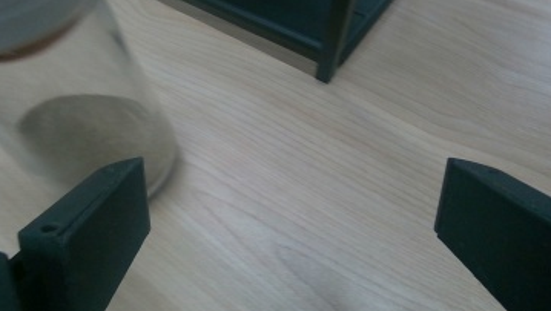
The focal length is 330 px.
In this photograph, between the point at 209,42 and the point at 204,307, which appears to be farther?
the point at 209,42

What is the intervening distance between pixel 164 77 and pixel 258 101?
0.249 ft

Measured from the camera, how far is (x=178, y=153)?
21.7 cm

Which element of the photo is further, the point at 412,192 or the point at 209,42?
the point at 209,42

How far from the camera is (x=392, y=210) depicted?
0.669 ft

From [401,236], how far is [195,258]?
117 millimetres

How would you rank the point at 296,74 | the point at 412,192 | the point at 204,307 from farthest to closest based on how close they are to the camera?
the point at 296,74
the point at 412,192
the point at 204,307

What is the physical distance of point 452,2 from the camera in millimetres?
322

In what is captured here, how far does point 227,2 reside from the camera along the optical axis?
28.4 centimetres

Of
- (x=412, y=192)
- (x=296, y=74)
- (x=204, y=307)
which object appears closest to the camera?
(x=204, y=307)

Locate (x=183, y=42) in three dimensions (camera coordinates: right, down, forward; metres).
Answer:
(-0.077, -0.095, 0.274)

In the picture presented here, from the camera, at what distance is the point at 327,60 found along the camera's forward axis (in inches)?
9.69

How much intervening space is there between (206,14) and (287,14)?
75 mm

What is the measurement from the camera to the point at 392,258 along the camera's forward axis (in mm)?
189

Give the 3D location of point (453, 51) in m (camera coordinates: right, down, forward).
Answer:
(0.150, -0.088, 0.284)

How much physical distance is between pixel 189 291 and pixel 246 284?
0.030 meters

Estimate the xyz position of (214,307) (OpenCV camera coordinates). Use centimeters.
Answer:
(-3.2, 7.8, 17.1)

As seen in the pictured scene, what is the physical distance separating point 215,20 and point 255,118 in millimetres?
115

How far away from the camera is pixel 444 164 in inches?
8.79

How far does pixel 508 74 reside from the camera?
27.1cm

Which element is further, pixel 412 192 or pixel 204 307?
pixel 412 192

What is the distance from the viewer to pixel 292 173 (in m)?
0.214

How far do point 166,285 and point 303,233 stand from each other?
3.13 inches
